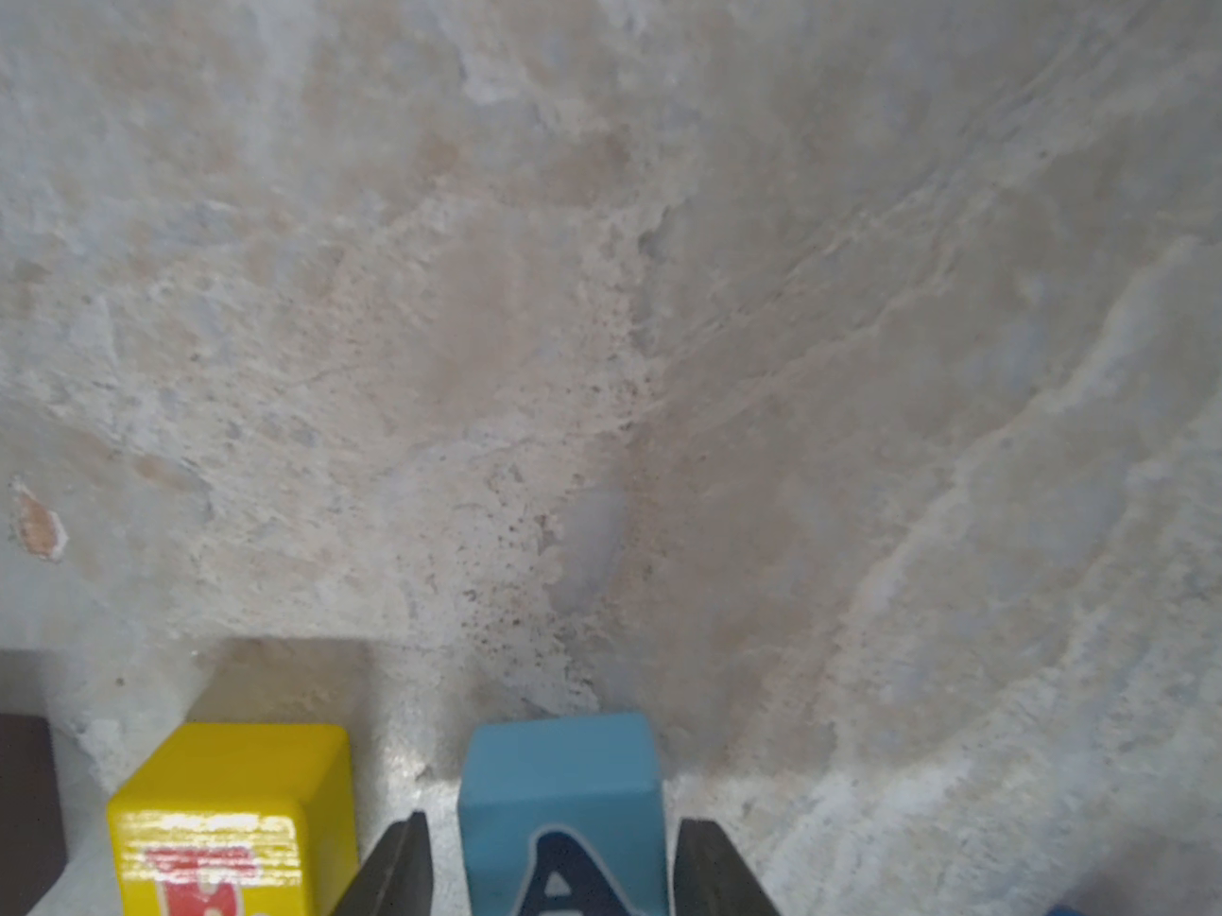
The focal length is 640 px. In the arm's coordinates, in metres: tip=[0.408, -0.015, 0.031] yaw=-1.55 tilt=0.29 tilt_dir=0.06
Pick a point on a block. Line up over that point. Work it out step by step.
Block: at (562, 818)
Going straight down, the gripper lands at: (554, 852)
Gap right in the picture ≈ 0.001 m
Gap up in the picture ≈ 0.007 m
Picture right, in the arm's axes = (cos(yaw), sin(yaw)) = (cos(-1.55), sin(-1.55)) = (0.021, -1.000)
Picture up, in the arm's axes = (-sin(yaw), cos(yaw)) = (1.000, 0.021)
Move = gap right × picture right + gap up × picture up = 0.001 × (0.021, -1.000) + 0.007 × (1.000, 0.021) = (0.007, -0.001) m
New position = tip + move = (0.408, -0.015) + (0.007, -0.001) = (0.415, -0.016) m
Distance to move = √(0.007² + (-0.001)²) = 0.007 m
Lined up to begin with (within 0.02 m)? 0.007 < 0.02, so yes
